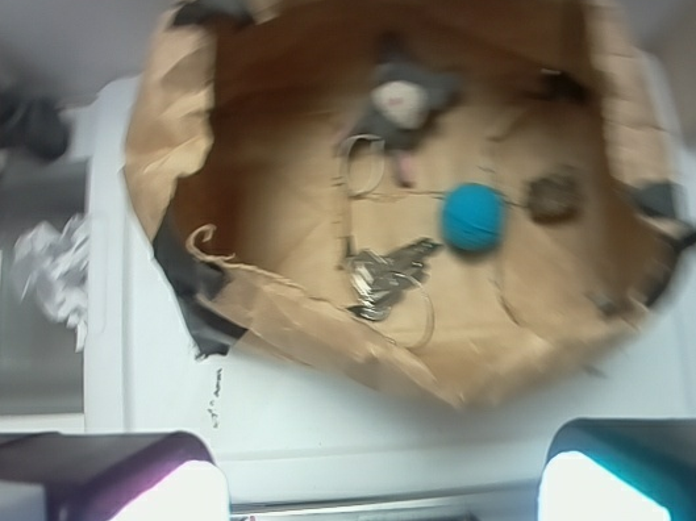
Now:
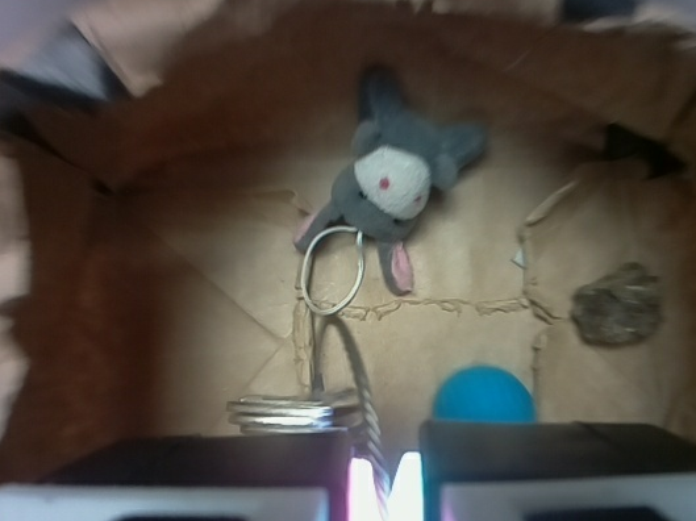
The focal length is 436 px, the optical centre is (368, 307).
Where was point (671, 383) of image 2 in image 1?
[594, 246]
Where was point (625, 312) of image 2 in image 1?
[556, 191]
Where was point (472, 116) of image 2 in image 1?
[454, 70]
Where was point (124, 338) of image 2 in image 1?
[215, 210]
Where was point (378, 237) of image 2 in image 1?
[391, 144]
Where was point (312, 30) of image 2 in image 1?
[353, 6]
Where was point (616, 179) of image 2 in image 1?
[553, 112]
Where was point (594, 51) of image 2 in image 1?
[512, 10]
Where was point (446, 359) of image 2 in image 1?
[435, 229]
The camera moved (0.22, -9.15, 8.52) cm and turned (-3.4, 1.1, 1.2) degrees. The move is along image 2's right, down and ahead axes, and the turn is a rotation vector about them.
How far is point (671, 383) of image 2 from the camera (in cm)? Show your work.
In image 1: (594, 246)
Lens distortion: too large to triangulate
Depth ≈ 18.6 cm
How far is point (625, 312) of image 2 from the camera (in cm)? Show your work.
In image 1: (556, 191)
Lens distortion: small
With the camera's turn undone = (556, 191) rotated by (3.4, -1.1, -1.2) degrees = (547, 160)
Shift in y = 160 − 312 = -152 px
Pixels from centre = 160 − 307 = -147 px
Depth = (focal length × move down − pixels from centre × move ahead) ÷ shift = (436 × (-9.15) − (-147) × 8.52) ÷ (-152) = (-3989.4 − (-1252.44)) ÷ (-152) = -2736.96 ÷ (-152) = 18.0 cm
